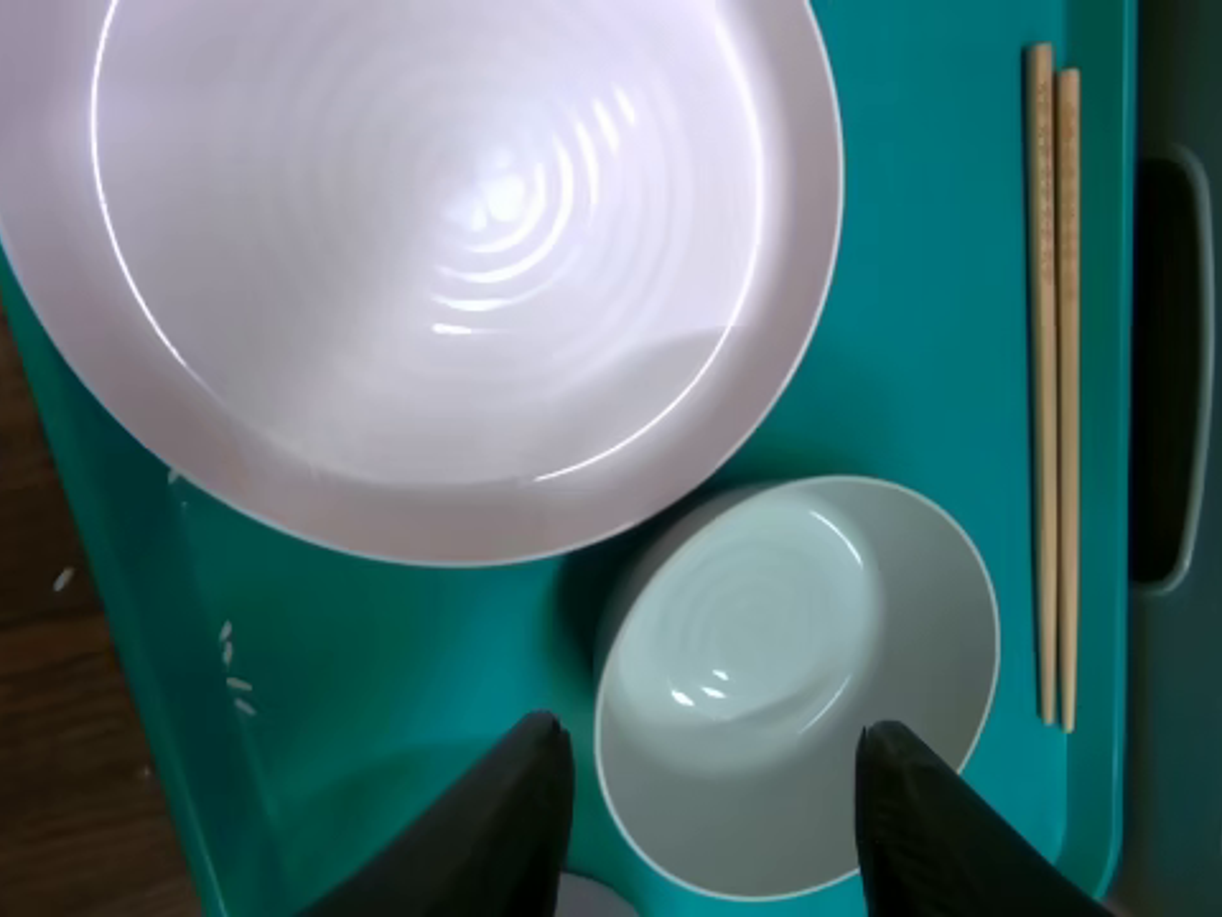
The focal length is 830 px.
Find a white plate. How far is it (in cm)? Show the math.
Pixel: (418, 233)
Edges: (21, 282), (826, 282)
Size in pixels = 826 - 21 = 805 px
Actual size ≈ 17.8 cm
Distance = focal length · actual size / size in pixels = 830 · 17.8 / 805 = 18.4 cm
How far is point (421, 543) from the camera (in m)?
0.202
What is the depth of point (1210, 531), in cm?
27.8
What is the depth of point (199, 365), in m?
0.184
